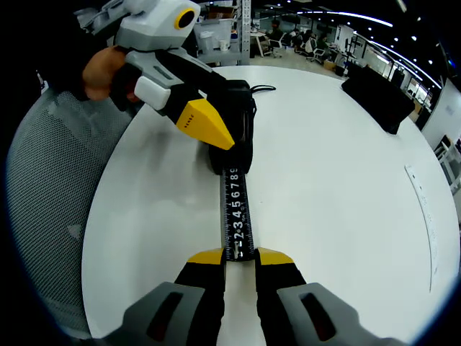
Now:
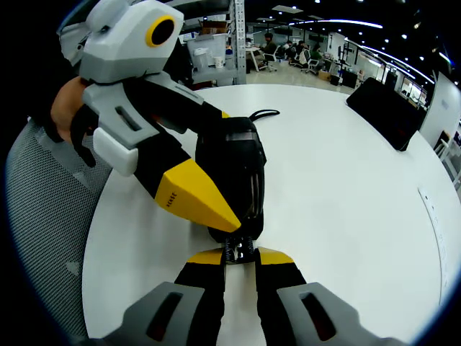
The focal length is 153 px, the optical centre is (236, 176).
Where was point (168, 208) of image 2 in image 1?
[185, 129]
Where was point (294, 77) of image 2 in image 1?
[299, 65]
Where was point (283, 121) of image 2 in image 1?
[278, 95]
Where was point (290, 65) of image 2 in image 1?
[296, 52]
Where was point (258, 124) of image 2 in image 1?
[255, 97]
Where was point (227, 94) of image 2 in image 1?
[230, 72]
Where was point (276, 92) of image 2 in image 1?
[275, 73]
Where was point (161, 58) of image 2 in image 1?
[182, 37]
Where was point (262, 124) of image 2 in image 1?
[259, 98]
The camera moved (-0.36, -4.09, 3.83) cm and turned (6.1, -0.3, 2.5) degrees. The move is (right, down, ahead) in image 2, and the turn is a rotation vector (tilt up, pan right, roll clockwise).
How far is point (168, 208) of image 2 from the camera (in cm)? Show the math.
Match in image 1: (185, 129)
Lens distortion: too large to triangulate
Depth by eye ≈ 7.8 cm
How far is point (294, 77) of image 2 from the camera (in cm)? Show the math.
Match in image 1: (299, 65)
Lens distortion: too large to triangulate
Depth by eye ≈ 292.1 cm
